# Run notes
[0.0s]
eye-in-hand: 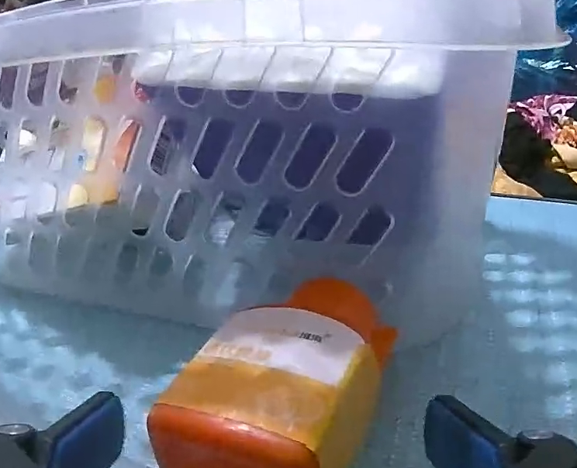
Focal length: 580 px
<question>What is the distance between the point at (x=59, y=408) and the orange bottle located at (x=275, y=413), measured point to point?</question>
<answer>4.0 inches.</answer>
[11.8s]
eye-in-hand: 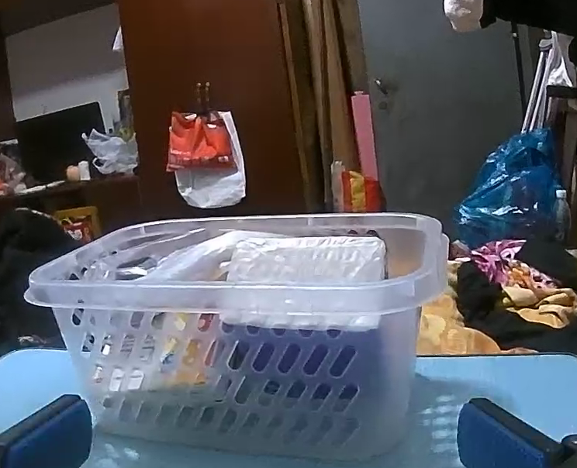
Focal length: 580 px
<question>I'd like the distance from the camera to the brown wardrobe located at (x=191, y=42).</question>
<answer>101.2 inches.</answer>
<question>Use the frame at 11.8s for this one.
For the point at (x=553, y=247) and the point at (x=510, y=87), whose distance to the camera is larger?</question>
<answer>The point at (x=510, y=87).</answer>
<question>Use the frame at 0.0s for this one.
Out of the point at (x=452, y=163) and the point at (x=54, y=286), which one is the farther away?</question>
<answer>The point at (x=54, y=286).</answer>
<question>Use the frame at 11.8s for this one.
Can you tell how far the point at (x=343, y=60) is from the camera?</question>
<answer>112.8 inches.</answer>
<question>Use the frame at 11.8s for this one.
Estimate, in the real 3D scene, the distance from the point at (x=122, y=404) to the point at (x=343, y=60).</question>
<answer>106.3 inches.</answer>
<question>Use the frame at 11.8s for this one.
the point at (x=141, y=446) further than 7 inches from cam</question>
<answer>Yes.</answer>
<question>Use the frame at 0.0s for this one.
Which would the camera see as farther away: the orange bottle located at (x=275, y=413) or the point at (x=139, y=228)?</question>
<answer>The point at (x=139, y=228).</answer>
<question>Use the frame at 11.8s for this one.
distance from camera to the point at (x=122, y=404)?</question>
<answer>15.5 inches.</answer>
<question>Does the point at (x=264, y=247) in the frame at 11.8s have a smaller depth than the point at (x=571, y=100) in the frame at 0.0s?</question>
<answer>Yes.</answer>
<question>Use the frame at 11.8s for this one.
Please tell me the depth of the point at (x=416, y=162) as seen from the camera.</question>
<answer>111.2 inches.</answer>
